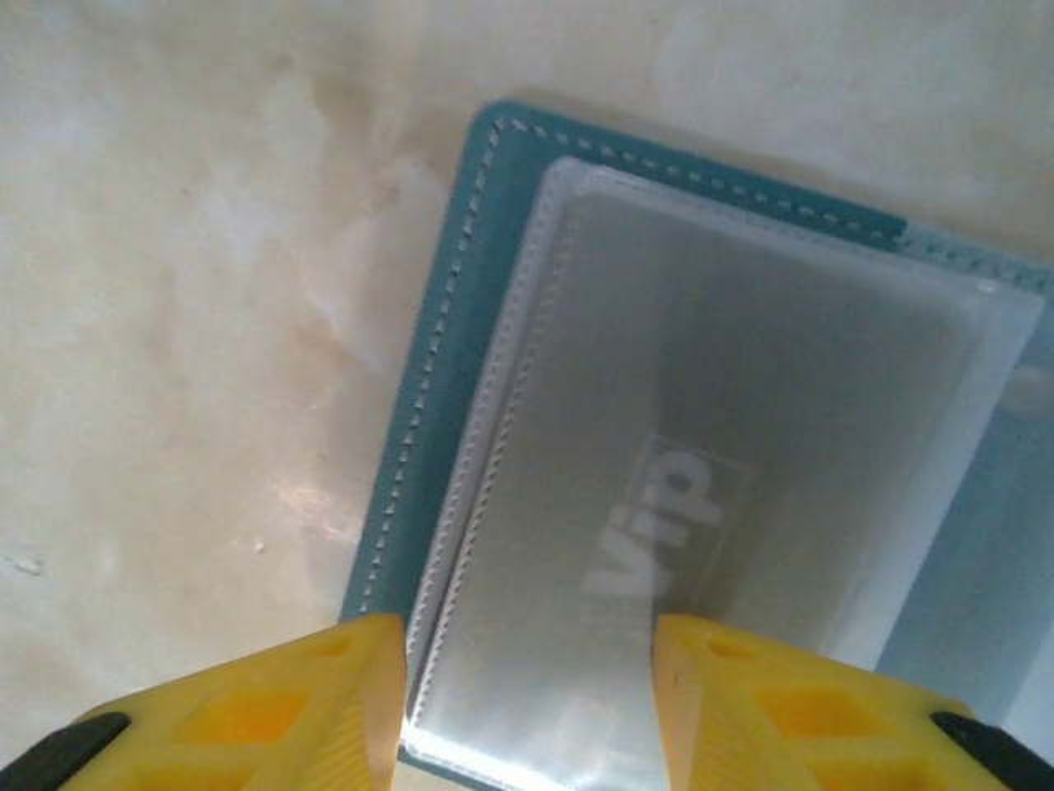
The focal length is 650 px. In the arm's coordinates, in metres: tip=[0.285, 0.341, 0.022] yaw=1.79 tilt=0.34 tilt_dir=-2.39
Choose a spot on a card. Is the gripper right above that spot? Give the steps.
Card: at (659, 528)
Spot straight below the gripper: (535, 634)
Offset right in the image ≈ 0.017 m
Offset up in the image ≈ 0.018 m
Image right, in the arm's axes = (cos(yaw), sin(yaw)) = (cos(1.79), sin(1.79)) = (-0.217, 0.976)
Image up, in the arm's axes = (-sin(yaw), cos(yaw)) = (-0.976, -0.217)
Move = offset right × image right + offset up × image up = 0.017 × (-0.217, 0.976) + 0.018 × (-0.976, -0.217) = (-0.021, 0.013) m
Goal = tip + move = (0.285, 0.341) + (-0.021, 0.013) = (0.264, 0.354) m
Length of the move = √((-0.021)² + 0.013²) = 0.025 m
Lined up (within 0.02 m)? 0.025 ≥ 0.02, so no
